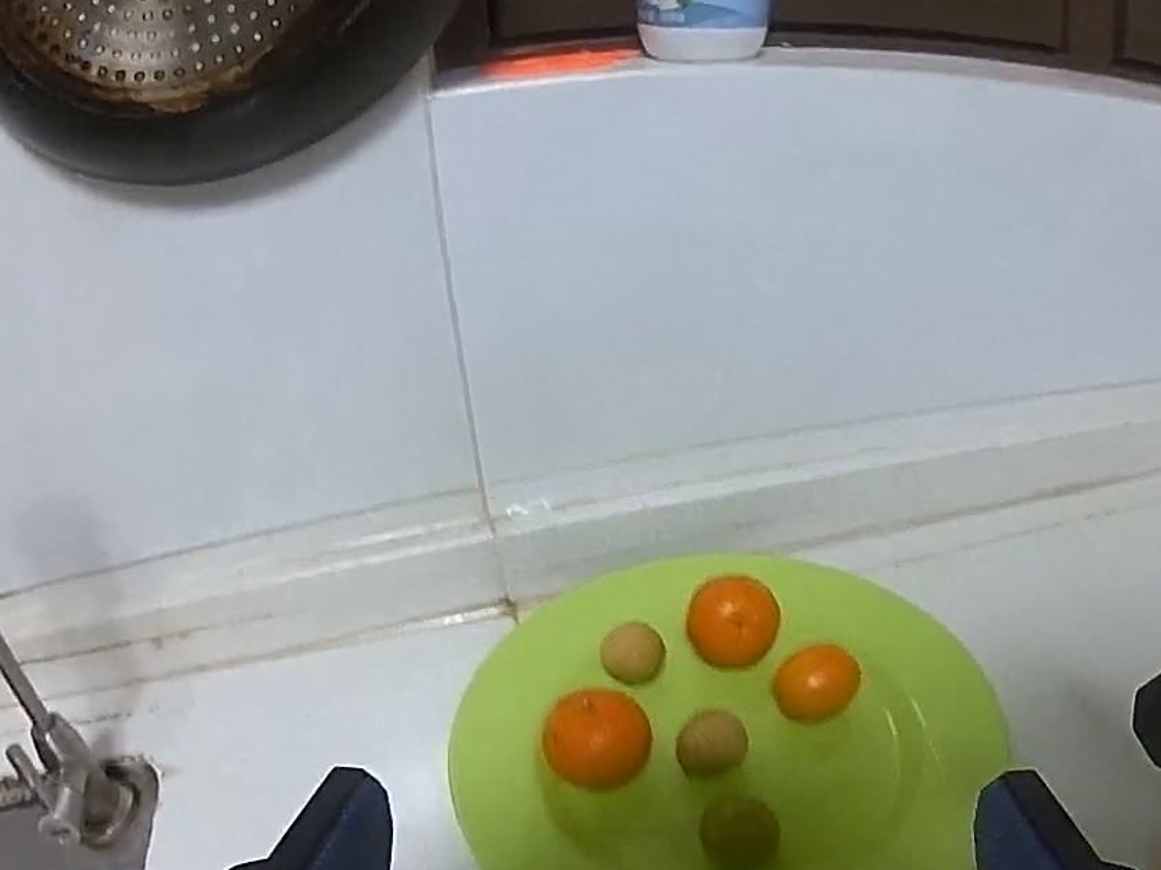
After spinning the image a half circle, would the green plate at (871, 795) lie left or right of centre?
left
Which side edge of the image is the green plate at (871, 795) close to, left or right?
right
